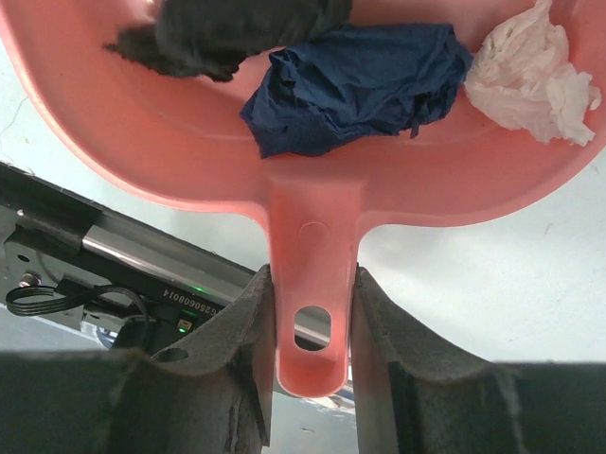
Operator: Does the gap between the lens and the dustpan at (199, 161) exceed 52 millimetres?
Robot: Yes
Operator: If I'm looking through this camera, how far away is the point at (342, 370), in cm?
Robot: 13.5
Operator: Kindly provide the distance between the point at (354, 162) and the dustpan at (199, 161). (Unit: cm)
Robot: 4.7
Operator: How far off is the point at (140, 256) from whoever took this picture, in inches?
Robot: 8.5
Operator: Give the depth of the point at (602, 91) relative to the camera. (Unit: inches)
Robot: 3.7
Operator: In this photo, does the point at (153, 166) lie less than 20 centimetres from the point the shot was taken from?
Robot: Yes
